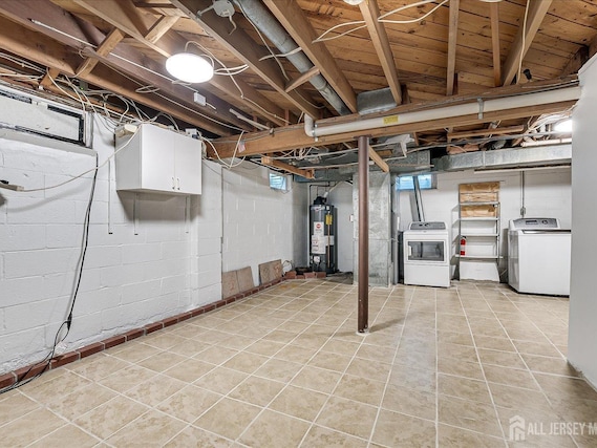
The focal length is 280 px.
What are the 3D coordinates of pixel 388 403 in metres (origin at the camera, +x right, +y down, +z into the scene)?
(0.60, 1.20, 1.91)

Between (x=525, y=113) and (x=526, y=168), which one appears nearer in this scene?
(x=525, y=113)

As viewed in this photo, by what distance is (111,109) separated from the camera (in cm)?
273

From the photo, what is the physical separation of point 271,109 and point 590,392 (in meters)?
3.59

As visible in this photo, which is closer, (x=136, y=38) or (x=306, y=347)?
(x=136, y=38)

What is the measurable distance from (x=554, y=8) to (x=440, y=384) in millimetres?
2583

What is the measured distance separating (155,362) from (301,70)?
2.70m

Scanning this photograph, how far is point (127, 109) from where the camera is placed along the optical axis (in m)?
2.82

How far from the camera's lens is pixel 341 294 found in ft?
15.5

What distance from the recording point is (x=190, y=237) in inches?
144

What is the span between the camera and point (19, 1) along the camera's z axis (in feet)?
4.83

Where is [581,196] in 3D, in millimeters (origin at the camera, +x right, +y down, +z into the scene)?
(2143, -207, 2255)

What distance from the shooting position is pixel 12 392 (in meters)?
1.92

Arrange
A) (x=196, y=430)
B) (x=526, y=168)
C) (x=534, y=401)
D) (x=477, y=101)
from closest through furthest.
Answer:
(x=196, y=430)
(x=534, y=401)
(x=477, y=101)
(x=526, y=168)

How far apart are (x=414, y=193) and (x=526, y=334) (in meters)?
3.38

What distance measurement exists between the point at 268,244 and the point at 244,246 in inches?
28.5

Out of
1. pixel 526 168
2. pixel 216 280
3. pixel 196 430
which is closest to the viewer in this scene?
pixel 196 430

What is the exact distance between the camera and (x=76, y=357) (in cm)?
236

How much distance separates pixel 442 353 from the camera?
2.66m

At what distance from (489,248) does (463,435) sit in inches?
196

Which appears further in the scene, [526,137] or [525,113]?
[526,137]

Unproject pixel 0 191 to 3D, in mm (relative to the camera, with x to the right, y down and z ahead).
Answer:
(-2235, -243, 1989)

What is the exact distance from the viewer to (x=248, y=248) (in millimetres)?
4827
